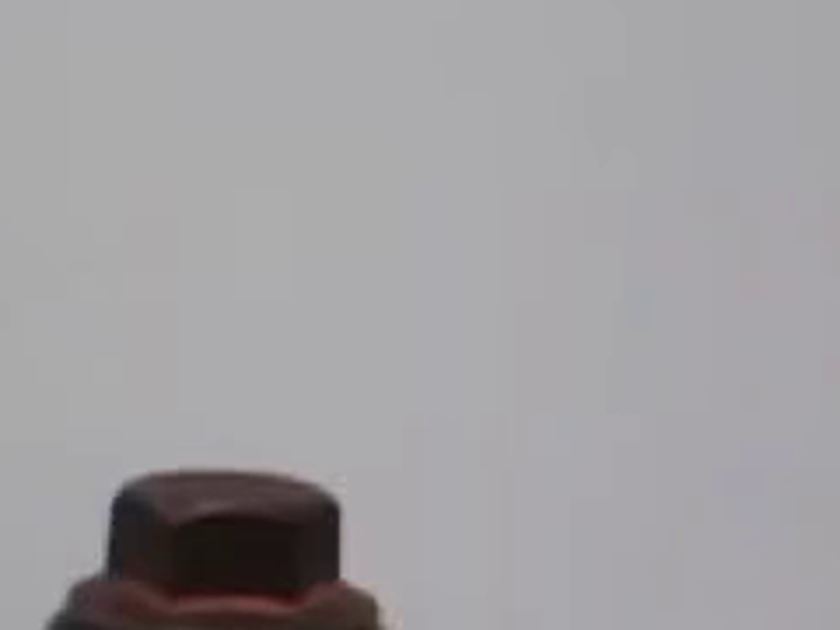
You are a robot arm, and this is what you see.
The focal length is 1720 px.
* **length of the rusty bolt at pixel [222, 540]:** 0.015 meters
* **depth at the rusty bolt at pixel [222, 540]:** 0.104 meters
